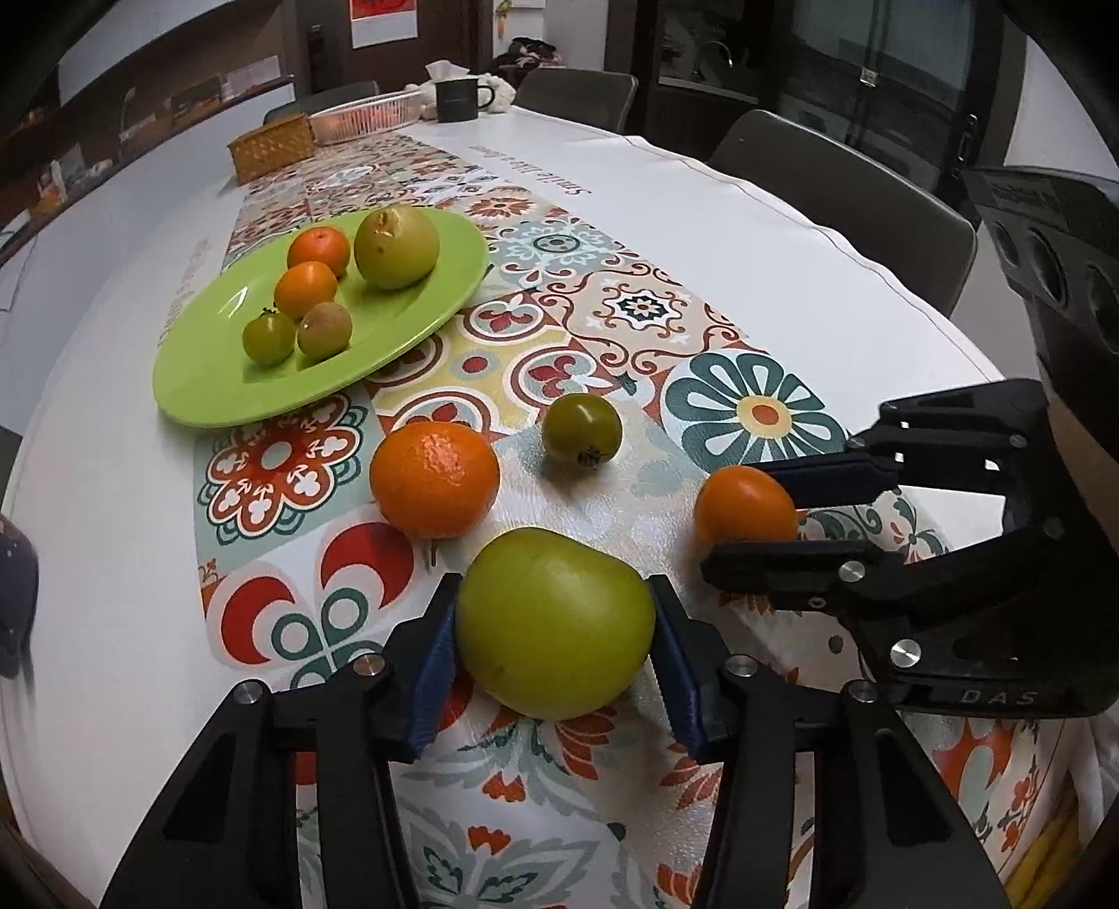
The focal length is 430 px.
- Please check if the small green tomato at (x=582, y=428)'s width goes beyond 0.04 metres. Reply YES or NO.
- NO
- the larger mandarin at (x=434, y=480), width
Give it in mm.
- 40 millimetres
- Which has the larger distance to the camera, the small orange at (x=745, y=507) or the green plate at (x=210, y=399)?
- The green plate
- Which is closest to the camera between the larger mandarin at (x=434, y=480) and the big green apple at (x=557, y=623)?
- The big green apple
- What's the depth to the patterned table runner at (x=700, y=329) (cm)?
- 21.2 centimetres
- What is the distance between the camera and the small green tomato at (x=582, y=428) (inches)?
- 5.5 inches
